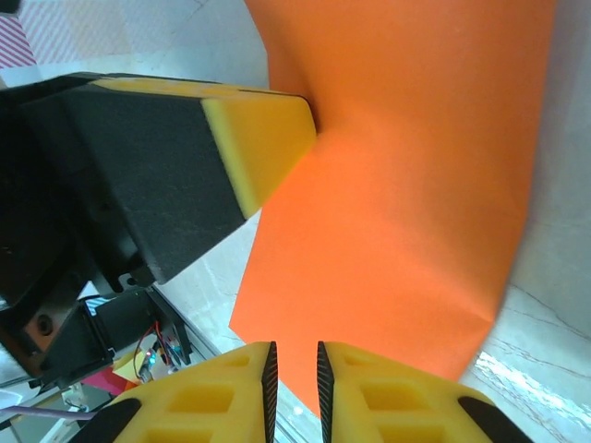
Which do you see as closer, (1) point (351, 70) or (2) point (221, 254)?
(1) point (351, 70)

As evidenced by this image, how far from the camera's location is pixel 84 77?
0.354ft

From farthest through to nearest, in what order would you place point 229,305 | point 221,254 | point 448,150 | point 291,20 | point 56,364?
point 56,364 → point 229,305 → point 221,254 → point 291,20 → point 448,150

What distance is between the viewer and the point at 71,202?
105 mm

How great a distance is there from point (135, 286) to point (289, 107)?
75mm

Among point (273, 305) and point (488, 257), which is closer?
point (488, 257)

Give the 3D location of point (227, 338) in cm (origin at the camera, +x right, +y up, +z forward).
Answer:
(-5.1, -9.3, 29.1)

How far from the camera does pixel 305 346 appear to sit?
0.19 metres

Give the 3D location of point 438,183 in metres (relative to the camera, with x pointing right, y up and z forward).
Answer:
(0.039, 0.010, 0.096)

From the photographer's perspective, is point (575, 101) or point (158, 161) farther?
point (158, 161)

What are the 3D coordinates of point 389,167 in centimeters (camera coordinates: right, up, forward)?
(2.9, 1.6, 10.6)

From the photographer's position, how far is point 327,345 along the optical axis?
85mm

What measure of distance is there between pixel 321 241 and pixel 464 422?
0.311ft

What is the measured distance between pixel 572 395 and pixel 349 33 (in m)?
0.11

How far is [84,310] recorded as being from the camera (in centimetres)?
41.4

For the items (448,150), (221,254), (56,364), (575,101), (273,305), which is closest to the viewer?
(575,101)

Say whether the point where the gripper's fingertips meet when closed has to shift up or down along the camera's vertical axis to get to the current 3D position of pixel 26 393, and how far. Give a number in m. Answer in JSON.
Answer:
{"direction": "down", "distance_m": 0.130}

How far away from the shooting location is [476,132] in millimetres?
83

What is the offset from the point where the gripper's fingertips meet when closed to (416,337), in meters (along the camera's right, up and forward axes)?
(0.041, -0.004, 0.030)

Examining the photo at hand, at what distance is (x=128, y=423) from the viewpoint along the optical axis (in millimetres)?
56

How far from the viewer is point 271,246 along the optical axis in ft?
0.59

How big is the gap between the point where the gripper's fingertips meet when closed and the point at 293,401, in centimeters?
16.1

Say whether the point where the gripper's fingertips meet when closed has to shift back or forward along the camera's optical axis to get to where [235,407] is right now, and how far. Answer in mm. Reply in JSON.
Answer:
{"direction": "back", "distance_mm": 33}

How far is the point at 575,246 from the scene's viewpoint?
7.6 cm

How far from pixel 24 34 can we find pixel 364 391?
0.68m

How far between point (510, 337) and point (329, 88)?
88mm

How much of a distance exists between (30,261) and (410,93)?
0.10 meters
